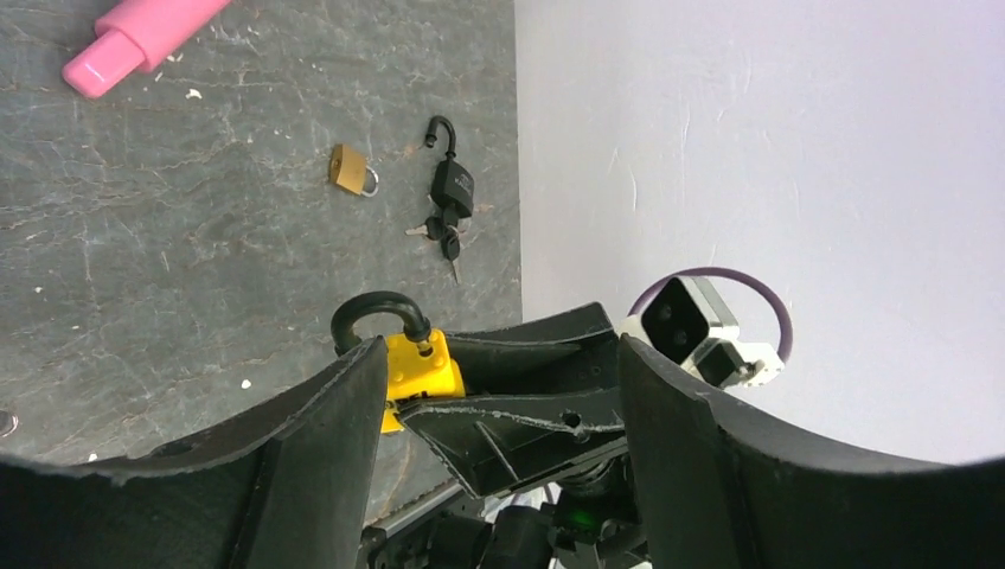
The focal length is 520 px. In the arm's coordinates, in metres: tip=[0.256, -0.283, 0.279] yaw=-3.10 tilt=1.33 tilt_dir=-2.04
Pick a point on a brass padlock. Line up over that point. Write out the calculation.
Brass padlock: at (350, 174)
Where the gripper would land: (53, 352)
Error right in the picture ≈ 0.193 m
Error up in the picture ≈ 0.156 m
Picture right, in the arm's axes = (cos(yaw), sin(yaw)) = (cos(-3.10), sin(-3.10)) = (-0.999, -0.042)
Picture up, in the arm's axes = (-sin(yaw), cos(yaw)) = (0.042, -0.999)
Move = error right × picture right + error up × picture up = 0.193 × (-0.999, -0.042) + 0.156 × (0.042, -0.999) = (-0.186, -0.164) m
Target = tip + move = (0.256, -0.283) + (-0.186, -0.164) = (0.070, -0.447) m
Length of the move = √((-0.186)² + (-0.164)²) = 0.248 m
Lined up before moving (within 0.02 m)? 0.248 ≥ 0.02, so no
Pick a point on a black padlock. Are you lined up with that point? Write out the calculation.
Black padlock: at (452, 190)
Where the gripper would land: (53, 352)
Error right in the picture ≈ 0.334 m
Error up in the picture ≈ 0.180 m
Picture right, in the arm's axes = (cos(yaw), sin(yaw)) = (cos(-3.10), sin(-3.10)) = (-0.999, -0.042)
Picture up, in the arm's axes = (-sin(yaw), cos(yaw)) = (0.042, -0.999)
Move = error right × picture right + error up × picture up = 0.334 × (-0.999, -0.042) + 0.180 × (0.042, -0.999) = (-0.326, -0.194) m
Target = tip + move = (0.256, -0.283) + (-0.326, -0.194) = (-0.070, -0.477) m
Length of the move = √((-0.326)² + (-0.194)²) = 0.379 m
Lined up (within 0.02 m)? 0.379 ≥ 0.02, so no
